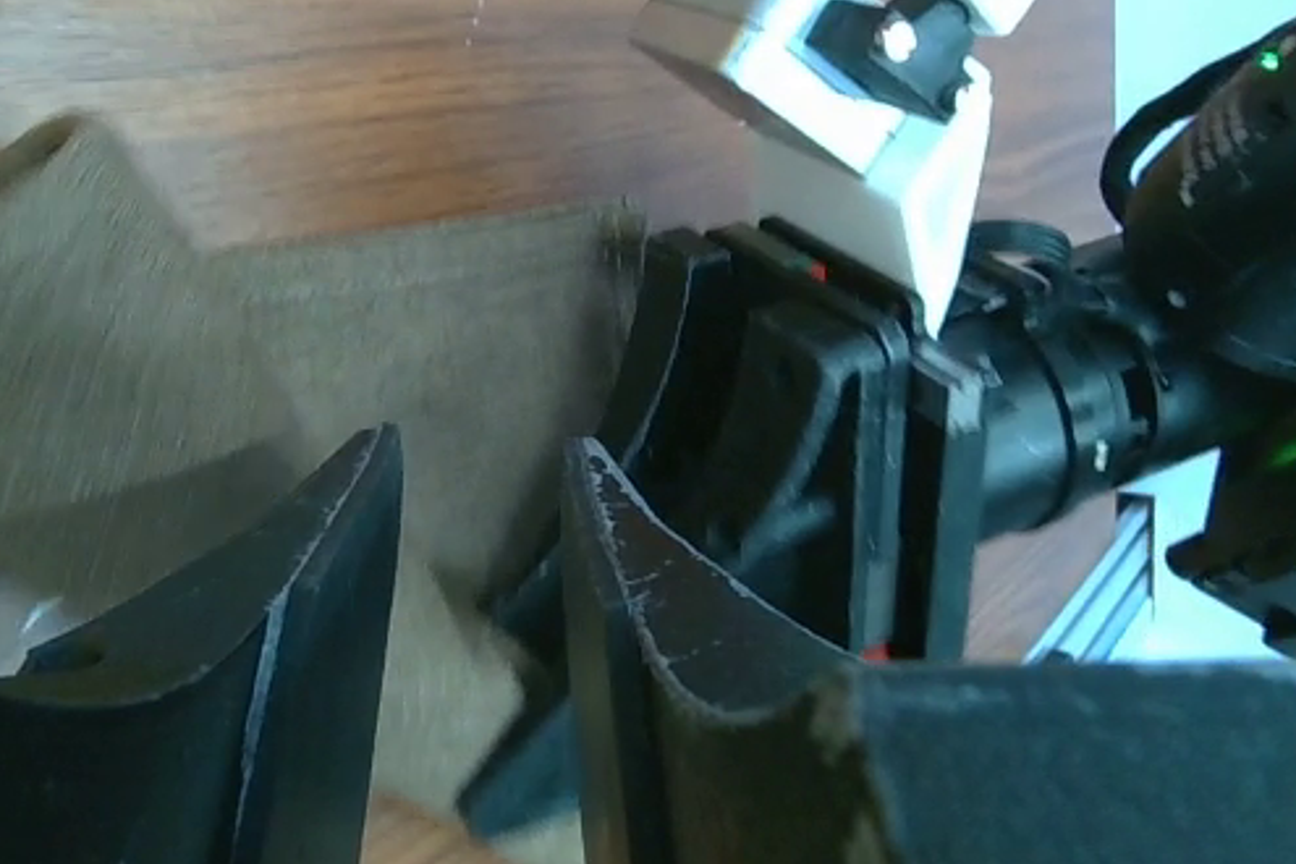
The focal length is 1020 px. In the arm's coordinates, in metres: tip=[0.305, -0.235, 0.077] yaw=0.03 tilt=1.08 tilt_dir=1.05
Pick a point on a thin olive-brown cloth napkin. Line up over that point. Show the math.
Thin olive-brown cloth napkin: at (14, 346)
Where the gripper would land: (279, 425)
Error right in the image ≈ -0.047 m
Error up in the image ≈ 0.016 m
Image right, in the arm's axes = (cos(yaw), sin(yaw)) = (cos(0.03), sin(0.03)) = (1.000, 0.030)
Image up, in the arm's axes = (-sin(yaw), cos(yaw)) = (-0.030, 1.000)
Move = error right × image right + error up × image up = -0.047 × (1.000, 0.030) + 0.016 × (-0.030, 1.000) = (-0.047, 0.015) m
Target = tip + move = (0.305, -0.235) + (-0.047, 0.015) = (0.258, -0.220) m
Distance to move = √((-0.047)² + 0.015²) = 0.049 m
Lined up before moving (within 0.02 m)? 0.049 ≥ 0.02, so no
